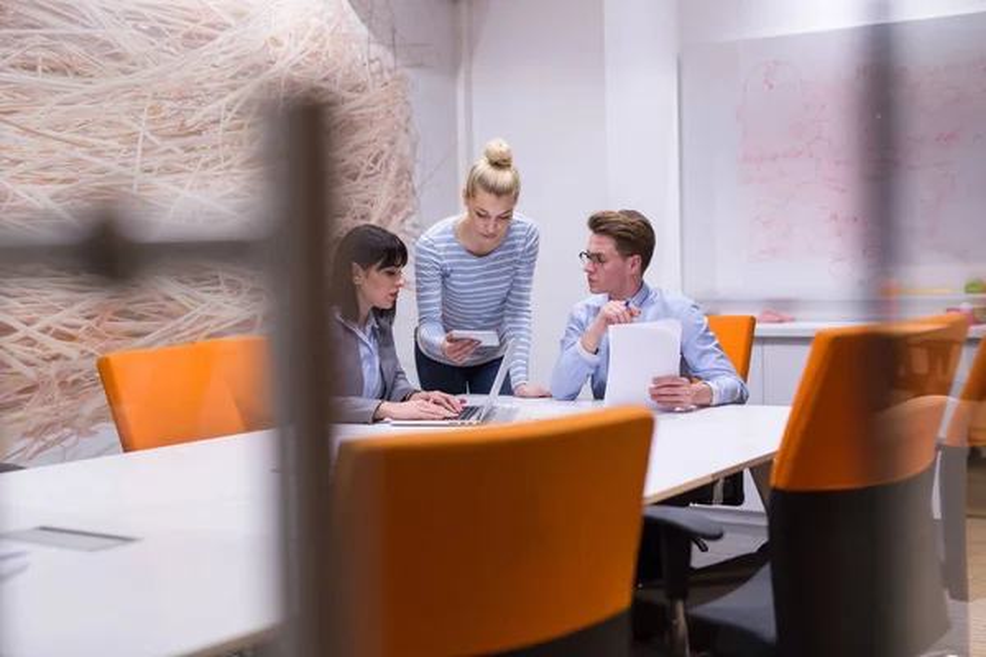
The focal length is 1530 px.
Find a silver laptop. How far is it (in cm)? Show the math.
Location: (477, 409)
Edge pixels: (395, 426), (515, 350)
Size in the image = √((515 − 395)² + (426 − 350)²) = 142 px
Actual size ≈ 41.5 cm
Depth = focal length × actual size ÷ size in the image = 1530 × 41.5 ÷ 142 = 447.1 cm
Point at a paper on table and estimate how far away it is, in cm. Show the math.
Location: (641, 358)
Edge pixels: (610, 404), (669, 319)
Size in the image = √((669 − 610)² + (404 − 319)²) = 103 px
Actual size ≈ 30.5 cm
Depth = focal length × actual size ÷ size in the image = 1530 × 30.5 ÷ 103 = 453.1 cm
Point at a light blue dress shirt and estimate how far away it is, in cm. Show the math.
Location: (651, 311)
Edge pixels: (562, 345), (722, 350)
Size in the image = √((722 − 562)² + (350 − 345)²) = 160 px
Actual size ≈ 50.8 cm
Depth = focal length × actual size ÷ size in the image = 1530 × 50.8 ÷ 160 = 485.8 cm
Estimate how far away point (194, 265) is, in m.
2.036
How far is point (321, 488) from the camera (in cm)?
202.2
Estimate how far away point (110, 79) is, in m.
2.148
